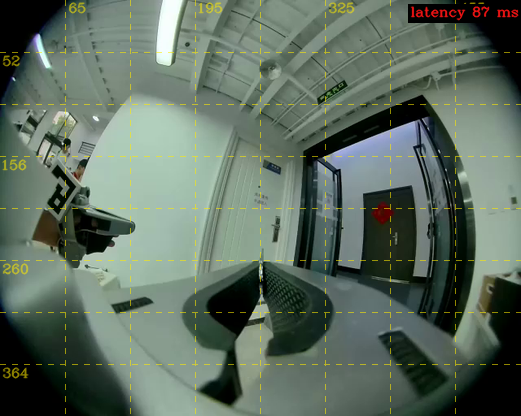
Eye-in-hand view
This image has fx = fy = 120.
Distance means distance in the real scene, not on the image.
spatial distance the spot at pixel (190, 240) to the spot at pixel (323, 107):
2.0 m
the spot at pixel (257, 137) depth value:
1.6 m
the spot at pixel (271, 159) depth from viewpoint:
1.7 m
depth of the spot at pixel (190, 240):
1.0 m
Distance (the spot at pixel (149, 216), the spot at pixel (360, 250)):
4.3 m
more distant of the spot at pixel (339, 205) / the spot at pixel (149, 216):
The spot at pixel (339, 205)
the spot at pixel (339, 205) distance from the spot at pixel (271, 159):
1.5 m
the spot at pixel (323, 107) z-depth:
1.1 m
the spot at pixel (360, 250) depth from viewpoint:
2.7 m
